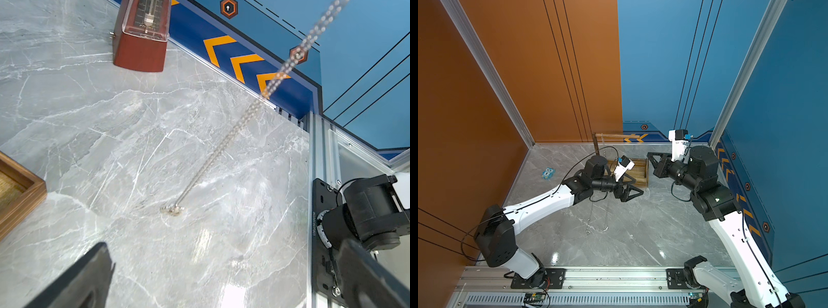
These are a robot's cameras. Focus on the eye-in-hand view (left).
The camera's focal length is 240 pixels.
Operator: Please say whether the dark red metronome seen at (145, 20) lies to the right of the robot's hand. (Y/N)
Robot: N
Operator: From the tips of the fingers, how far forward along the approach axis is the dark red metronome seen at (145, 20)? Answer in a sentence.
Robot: Measured along the approach axis, the fingertips are short of the dark red metronome seen at (145, 20) by 37.0 centimetres.
